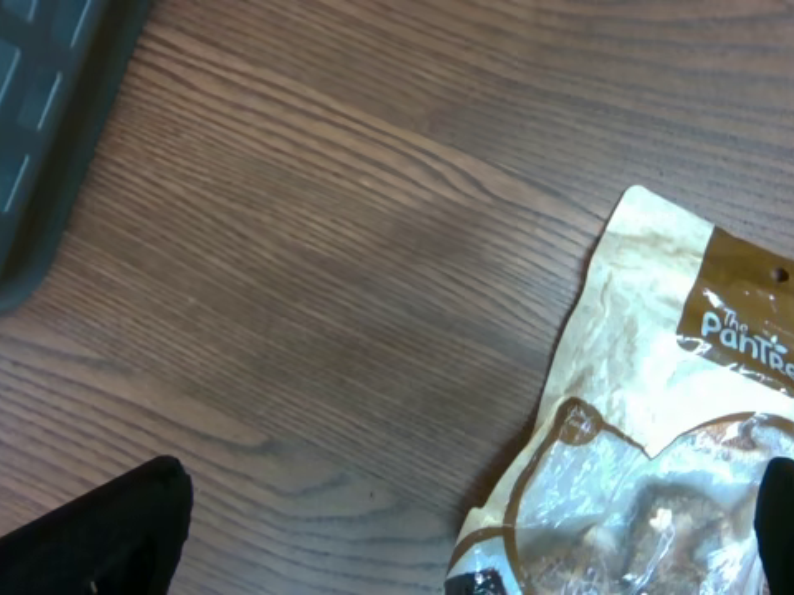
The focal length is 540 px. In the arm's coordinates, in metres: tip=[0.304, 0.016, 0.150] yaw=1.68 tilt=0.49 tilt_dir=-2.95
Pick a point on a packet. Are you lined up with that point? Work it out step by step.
Packet: at (735, 364)
Spot straight below the gripper: (479, 382)
Offset right in the image ≈ 0.106 m
Offset up in the image ≈ 0.013 m
Image right, in the arm's axes = (cos(yaw), sin(yaw)) = (cos(1.68), sin(1.68)) = (-0.109, 0.994)
Image up, in the arm's axes = (-sin(yaw), cos(yaw)) = (-0.994, -0.109)
Move = offset right × image right + offset up × image up = 0.106 × (-0.109, 0.994) + 0.013 × (-0.994, -0.109) = (-0.024, 0.104) m
Goal = tip + move = (0.304, 0.016) + (-0.024, 0.104) = (0.280, 0.120) m
Distance to move = √((-0.024)² + 0.104²) = 0.107 m
Lined up (within 0.02 m)? 0.107 ≥ 0.02, so no
